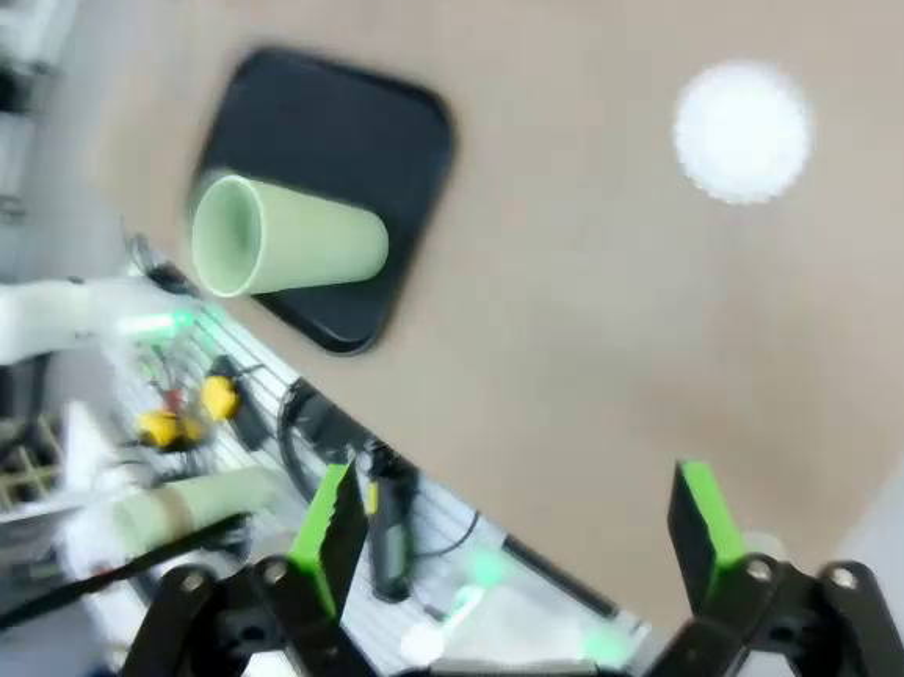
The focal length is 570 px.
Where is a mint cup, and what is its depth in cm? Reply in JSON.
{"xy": [290, 235], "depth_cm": 37.6}
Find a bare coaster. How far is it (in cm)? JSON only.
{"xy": [744, 132], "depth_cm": 36.9}
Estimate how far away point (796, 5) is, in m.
0.340
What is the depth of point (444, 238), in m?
0.476
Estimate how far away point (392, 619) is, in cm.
71.6
